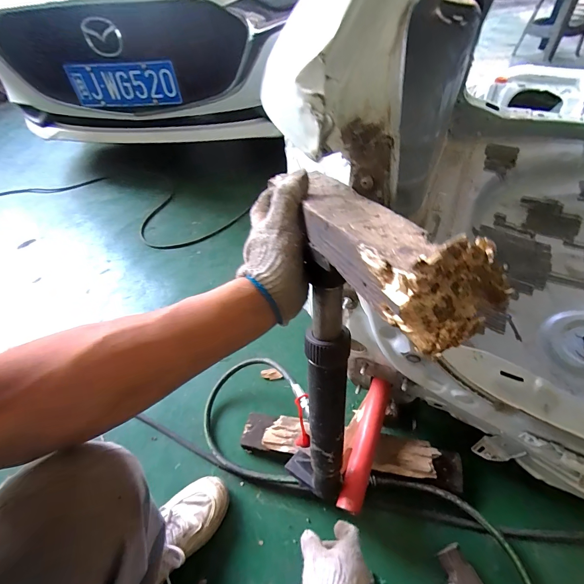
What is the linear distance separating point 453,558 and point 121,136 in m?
1.950

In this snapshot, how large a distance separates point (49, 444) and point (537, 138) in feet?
4.701

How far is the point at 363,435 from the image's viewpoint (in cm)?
59.1

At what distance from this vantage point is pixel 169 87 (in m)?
1.368

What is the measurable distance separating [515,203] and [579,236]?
197 millimetres

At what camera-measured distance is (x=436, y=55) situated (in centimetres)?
71.6

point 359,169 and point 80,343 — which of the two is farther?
point 359,169

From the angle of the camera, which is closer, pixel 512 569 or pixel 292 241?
pixel 292 241

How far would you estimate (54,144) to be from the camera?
7.303ft

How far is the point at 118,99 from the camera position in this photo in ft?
4.707

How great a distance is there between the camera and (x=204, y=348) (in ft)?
0.935

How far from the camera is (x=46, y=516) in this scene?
236 millimetres

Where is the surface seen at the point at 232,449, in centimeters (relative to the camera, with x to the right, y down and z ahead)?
(-13.6, 36.4, 71.6)

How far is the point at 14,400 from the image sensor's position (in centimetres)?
23.5

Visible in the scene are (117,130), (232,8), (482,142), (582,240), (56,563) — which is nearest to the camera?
(56,563)

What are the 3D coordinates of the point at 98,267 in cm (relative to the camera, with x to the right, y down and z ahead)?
(-73.7, -8.9, 123.6)

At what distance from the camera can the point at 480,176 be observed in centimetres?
97.7

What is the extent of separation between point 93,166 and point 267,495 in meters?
2.231

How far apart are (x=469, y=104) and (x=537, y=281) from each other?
0.616 m

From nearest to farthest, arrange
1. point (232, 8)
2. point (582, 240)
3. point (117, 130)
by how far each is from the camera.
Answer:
1. point (582, 240)
2. point (232, 8)
3. point (117, 130)

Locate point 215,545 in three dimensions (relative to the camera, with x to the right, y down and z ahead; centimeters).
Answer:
(-14.4, 48.2, 58.2)

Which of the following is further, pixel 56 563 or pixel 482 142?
pixel 482 142

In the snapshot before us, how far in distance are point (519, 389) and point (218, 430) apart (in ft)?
2.022
